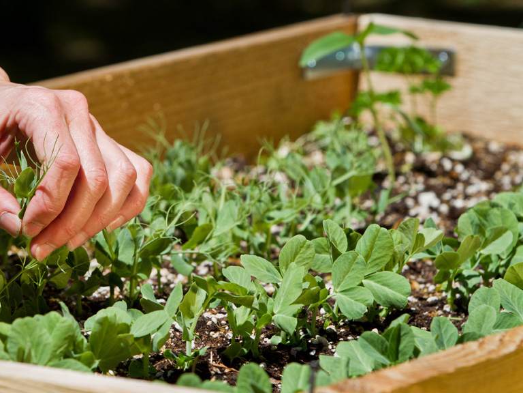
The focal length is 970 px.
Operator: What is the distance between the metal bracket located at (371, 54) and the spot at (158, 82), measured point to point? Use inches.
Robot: The distance is about 10.4 in.
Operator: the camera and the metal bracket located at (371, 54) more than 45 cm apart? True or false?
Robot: True.
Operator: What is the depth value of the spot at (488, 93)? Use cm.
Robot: Around 94.8 cm.
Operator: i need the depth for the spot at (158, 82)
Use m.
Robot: That's 0.867 m.
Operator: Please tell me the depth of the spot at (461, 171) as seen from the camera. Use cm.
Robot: Around 88.8 cm.
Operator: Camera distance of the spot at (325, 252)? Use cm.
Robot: 57.2 cm, roughly.
